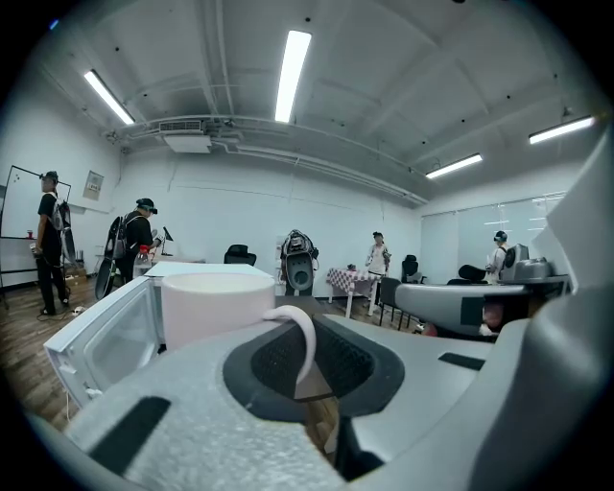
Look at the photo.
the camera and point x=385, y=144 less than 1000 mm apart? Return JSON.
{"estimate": false}
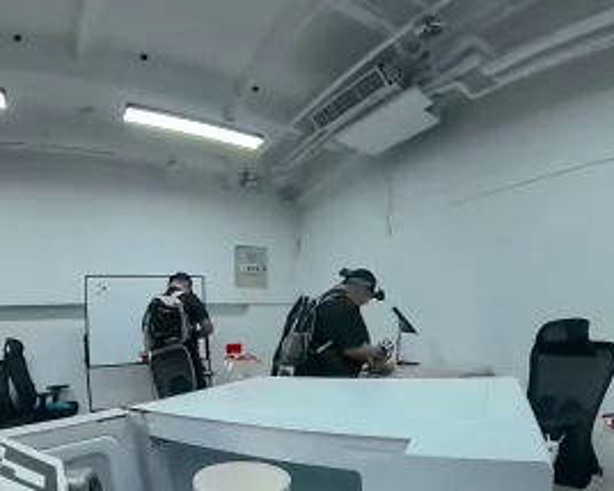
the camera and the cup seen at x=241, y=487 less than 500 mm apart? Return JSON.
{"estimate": true}
